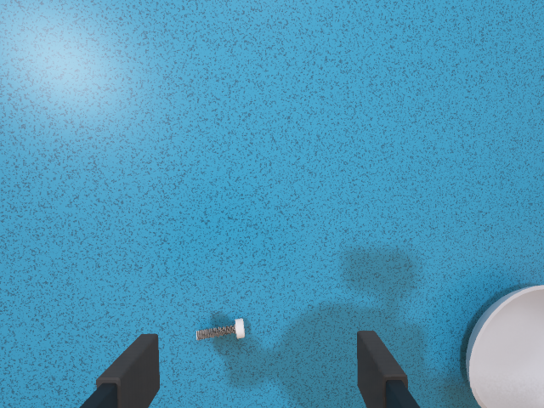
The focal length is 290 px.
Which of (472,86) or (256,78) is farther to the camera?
(472,86)

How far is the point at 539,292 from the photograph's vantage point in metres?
0.21

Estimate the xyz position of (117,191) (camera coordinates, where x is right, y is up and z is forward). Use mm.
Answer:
(-88, 7, 166)

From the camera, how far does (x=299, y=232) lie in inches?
7.42

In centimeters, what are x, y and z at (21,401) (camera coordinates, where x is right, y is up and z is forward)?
(-14.7, -11.6, 17.1)

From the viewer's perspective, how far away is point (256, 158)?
177mm

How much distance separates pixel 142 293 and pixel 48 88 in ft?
0.41

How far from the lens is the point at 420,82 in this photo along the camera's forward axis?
0.623ft

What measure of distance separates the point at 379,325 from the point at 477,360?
88 millimetres

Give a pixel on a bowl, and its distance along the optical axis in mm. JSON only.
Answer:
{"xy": [509, 352], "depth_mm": 229}

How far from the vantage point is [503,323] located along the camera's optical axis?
0.22 meters

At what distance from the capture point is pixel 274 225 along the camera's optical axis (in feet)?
0.61

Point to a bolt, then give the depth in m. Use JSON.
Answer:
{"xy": [223, 331], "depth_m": 0.180}

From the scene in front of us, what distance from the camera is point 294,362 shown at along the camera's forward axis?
0.657 ft

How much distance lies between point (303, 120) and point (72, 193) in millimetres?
139

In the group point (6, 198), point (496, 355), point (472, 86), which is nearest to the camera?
point (6, 198)

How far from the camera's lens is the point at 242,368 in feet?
0.64

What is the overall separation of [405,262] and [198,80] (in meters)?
0.18

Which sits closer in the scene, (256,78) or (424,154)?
(256,78)
